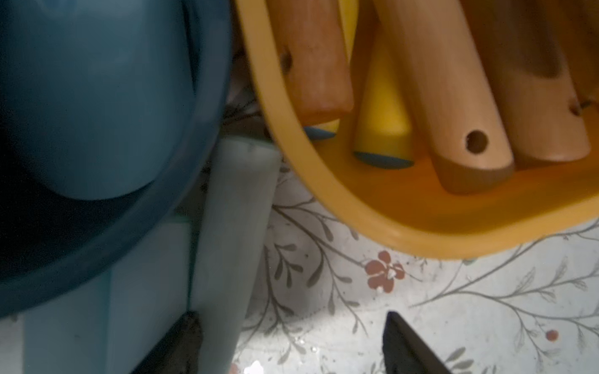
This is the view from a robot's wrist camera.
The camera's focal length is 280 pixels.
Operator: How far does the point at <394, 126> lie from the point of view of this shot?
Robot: 9.9 centimetres, roughly.
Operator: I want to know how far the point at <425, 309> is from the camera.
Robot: Looks like 14.3 centimetres.
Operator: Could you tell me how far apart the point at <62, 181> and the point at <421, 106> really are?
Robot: Roughly 12.1 centimetres in a straight line.
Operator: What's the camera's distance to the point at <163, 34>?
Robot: Maybe 9.1 centimetres.
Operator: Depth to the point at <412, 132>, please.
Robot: The depth is 10.1 centimetres.
